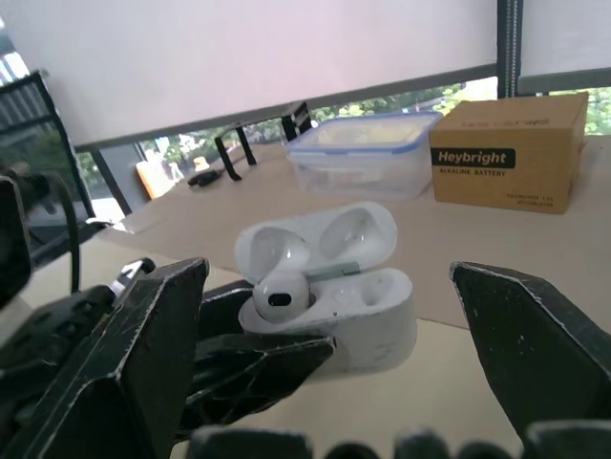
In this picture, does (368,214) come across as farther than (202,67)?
No

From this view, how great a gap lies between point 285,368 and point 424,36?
0.722m

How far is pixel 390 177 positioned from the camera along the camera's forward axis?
1.394 feet

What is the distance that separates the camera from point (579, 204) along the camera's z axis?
37.0 cm

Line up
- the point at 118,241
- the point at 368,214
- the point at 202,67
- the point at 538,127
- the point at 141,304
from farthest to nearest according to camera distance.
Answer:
the point at 202,67, the point at 118,241, the point at 538,127, the point at 368,214, the point at 141,304

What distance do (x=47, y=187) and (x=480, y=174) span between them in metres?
0.358

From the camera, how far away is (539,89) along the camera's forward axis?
0.574 meters

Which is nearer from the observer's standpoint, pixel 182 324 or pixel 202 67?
pixel 182 324

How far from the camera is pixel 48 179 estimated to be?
0.516 ft

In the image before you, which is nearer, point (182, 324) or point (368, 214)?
point (182, 324)

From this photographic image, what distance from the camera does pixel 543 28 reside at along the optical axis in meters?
0.543

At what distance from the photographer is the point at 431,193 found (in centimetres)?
45.4

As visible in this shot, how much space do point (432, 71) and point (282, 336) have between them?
0.718 meters

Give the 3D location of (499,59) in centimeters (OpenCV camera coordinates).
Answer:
(30.0, -26.5, 57.3)

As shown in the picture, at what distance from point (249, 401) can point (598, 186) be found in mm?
438

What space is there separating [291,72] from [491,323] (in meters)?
0.833

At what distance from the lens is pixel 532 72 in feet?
1.886

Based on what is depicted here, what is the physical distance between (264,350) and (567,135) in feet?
1.106

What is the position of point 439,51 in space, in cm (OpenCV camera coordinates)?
(24.1, -32.4, 67.0)

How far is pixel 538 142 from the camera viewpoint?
0.328 meters

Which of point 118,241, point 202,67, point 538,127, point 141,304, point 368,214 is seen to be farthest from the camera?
point 202,67

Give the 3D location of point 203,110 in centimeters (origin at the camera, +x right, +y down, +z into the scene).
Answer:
(-26.9, -31.4, 97.6)

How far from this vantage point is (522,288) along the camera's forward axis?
0.074 meters
